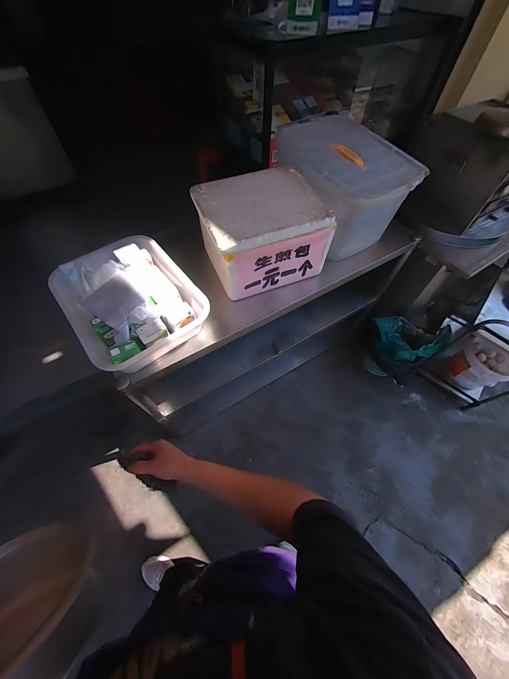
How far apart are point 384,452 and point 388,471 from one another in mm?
83

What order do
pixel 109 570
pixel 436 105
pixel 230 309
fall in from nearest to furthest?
pixel 230 309, pixel 109 570, pixel 436 105

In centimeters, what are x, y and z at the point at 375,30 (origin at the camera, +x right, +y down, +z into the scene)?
(59.3, -150.6, 127.2)

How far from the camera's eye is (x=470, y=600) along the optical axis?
3.461 ft

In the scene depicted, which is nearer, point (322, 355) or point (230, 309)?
point (230, 309)

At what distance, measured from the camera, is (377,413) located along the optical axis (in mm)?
1396

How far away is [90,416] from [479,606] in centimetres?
191.4

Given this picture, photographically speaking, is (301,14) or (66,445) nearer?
(301,14)

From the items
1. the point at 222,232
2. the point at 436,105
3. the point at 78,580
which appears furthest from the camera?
the point at 436,105

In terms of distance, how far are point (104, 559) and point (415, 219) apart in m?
1.953

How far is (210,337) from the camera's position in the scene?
821 millimetres

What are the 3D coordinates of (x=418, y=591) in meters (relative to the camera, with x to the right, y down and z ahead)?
(0.655, 1.009, 1.042)

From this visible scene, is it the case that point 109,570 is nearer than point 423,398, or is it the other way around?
point 109,570

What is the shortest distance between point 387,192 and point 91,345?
89.6cm

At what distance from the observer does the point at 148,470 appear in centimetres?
45.4

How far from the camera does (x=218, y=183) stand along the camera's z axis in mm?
770

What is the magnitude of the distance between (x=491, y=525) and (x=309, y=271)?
1434 millimetres

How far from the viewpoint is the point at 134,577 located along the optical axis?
1051 mm

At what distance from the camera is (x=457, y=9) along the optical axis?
111.9 cm

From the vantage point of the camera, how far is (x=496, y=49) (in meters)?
1.138

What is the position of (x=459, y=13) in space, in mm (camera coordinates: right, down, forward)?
(881, -1400, 1119)

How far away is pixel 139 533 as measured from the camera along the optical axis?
1.143 m

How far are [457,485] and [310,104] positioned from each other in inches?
76.68
